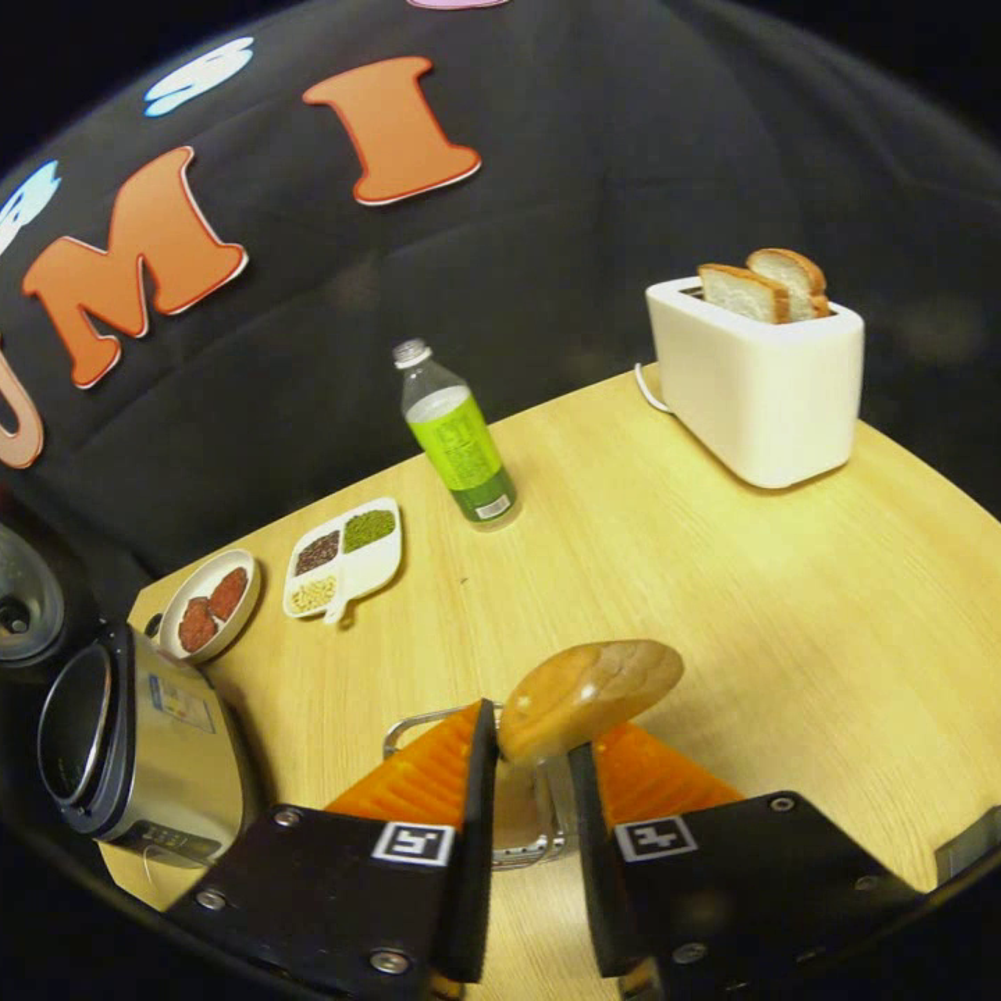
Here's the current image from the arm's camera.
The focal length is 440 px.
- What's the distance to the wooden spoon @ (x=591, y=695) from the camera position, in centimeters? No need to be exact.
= 11
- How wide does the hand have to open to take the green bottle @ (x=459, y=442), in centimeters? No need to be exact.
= 6
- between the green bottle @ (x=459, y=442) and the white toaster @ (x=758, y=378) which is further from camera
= green bottle
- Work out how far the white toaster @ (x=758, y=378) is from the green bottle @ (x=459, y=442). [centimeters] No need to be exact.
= 26
